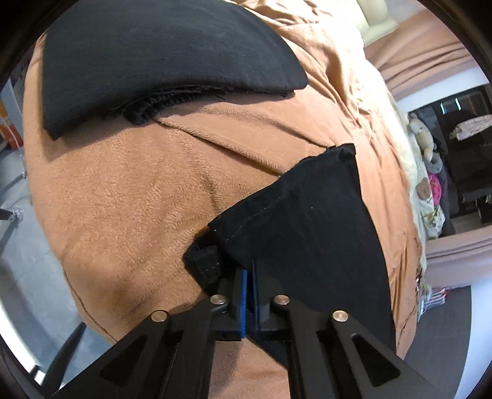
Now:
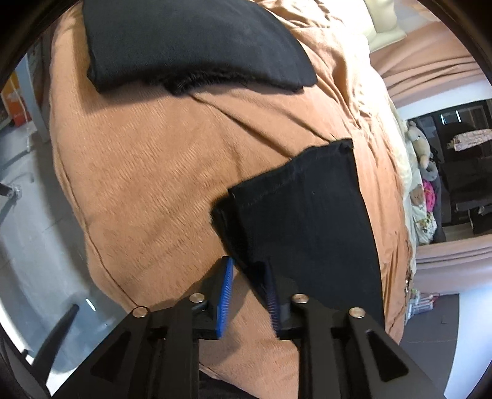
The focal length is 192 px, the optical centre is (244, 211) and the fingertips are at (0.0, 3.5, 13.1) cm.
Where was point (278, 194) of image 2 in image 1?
[267, 217]
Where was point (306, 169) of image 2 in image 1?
[301, 182]
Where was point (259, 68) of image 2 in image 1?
[234, 76]
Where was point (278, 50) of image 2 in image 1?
[260, 51]
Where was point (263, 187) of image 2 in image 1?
[246, 214]
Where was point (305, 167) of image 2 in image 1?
[299, 180]
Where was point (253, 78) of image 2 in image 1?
[230, 88]
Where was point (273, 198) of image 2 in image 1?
[262, 221]
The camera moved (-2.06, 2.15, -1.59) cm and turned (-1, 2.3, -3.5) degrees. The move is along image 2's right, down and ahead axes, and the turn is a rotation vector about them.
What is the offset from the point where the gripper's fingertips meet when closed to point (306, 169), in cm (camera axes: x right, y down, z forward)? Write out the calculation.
In image 1: (301, 182)
Lens distortion: too large to triangulate
Estimated depth ≈ 18.0 cm
Right of the camera ≈ 6.2 cm
Down from the camera ≈ -4.2 cm
Offset = (right, down, depth) − fingertips = (6.2, -4.2, 18.0) − (0.0, 3.5, 13.1) = (6.2, -7.7, 4.9) cm
Would closing now pinch that exact spot? no
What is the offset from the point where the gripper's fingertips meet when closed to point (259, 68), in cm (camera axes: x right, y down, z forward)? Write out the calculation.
In image 1: (234, 76)
Lens distortion: too large to triangulate
Estimated depth ≈ 14.7 cm
Right of the camera ≈ 1.5 cm
Down from the camera ≈ -13.8 cm
Offset = (right, down, depth) − fingertips = (1.5, -13.8, 14.7) − (0.0, 3.5, 13.1) = (1.5, -17.3, 1.6) cm
Would closing now pinch that exact spot? no
